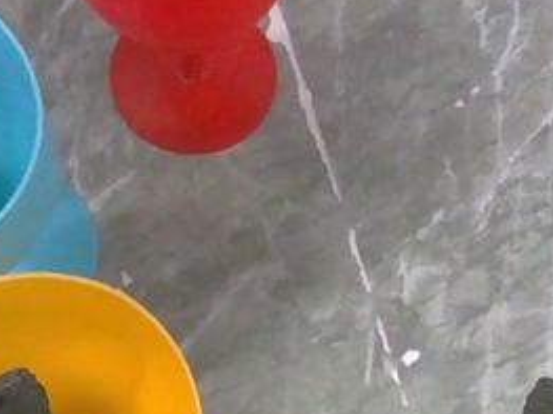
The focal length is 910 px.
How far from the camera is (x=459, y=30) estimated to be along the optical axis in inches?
17.26

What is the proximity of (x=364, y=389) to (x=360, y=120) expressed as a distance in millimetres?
123

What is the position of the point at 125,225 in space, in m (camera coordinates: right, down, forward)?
(-0.066, 0.009, 0.402)

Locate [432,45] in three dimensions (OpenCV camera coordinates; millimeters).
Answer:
(74, -76, 435)

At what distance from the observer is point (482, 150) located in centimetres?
42.4

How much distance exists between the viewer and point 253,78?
1.378ft

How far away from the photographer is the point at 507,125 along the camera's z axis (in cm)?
42.8

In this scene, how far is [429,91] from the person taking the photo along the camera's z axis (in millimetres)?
429

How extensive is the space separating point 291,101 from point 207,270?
87mm

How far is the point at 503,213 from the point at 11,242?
0.242 meters

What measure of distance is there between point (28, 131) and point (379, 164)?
6.77 inches

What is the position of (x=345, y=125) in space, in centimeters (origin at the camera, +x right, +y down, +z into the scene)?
(3.3, -3.7, 42.2)

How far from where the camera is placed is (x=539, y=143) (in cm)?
42.7

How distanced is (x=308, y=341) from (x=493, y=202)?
0.354 feet

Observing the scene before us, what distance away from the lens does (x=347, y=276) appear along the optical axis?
404 mm

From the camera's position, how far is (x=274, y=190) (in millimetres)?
411

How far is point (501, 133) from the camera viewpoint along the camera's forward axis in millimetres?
427

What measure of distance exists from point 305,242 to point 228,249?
0.114ft
